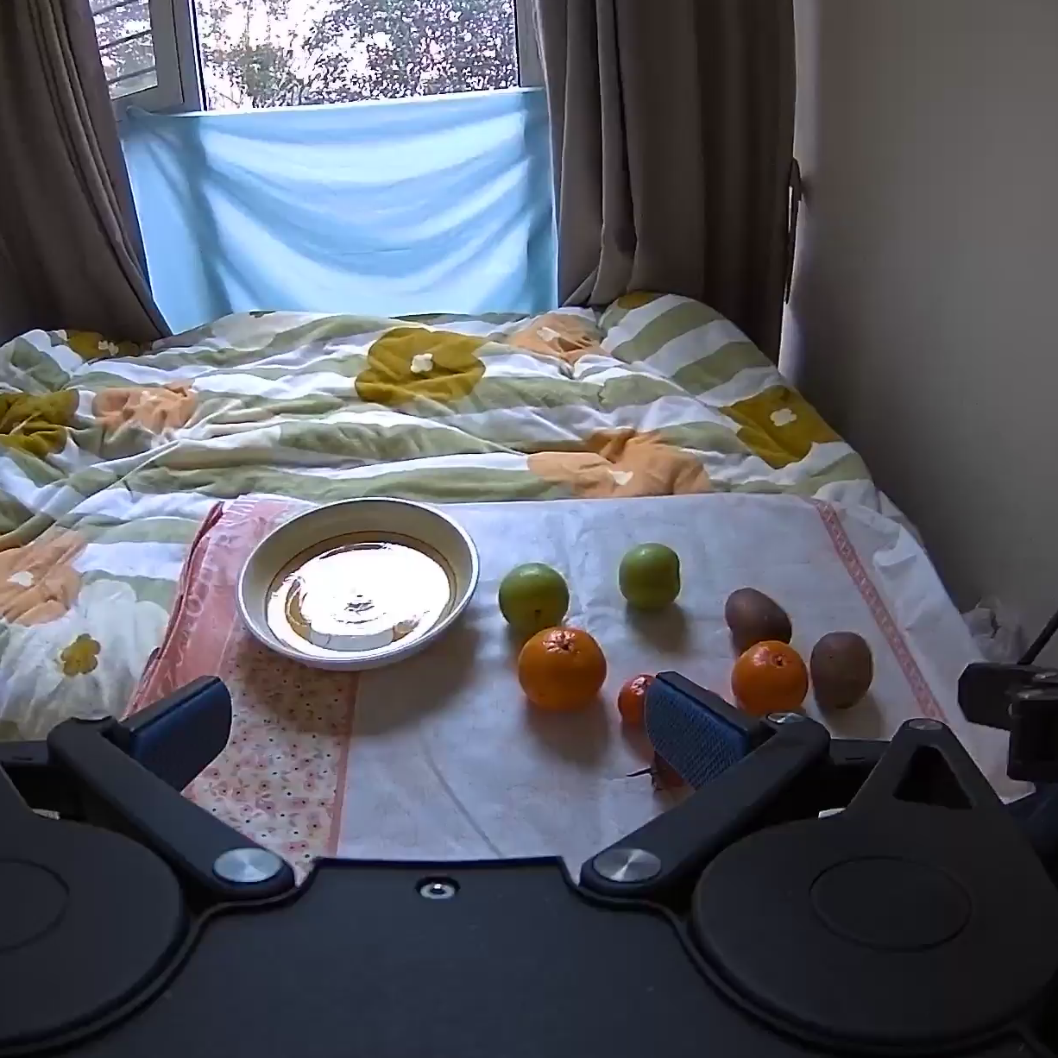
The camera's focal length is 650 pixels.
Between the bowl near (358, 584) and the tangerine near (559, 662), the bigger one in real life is the bowl.
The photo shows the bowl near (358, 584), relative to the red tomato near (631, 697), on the left.
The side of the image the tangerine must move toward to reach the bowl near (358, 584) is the left.
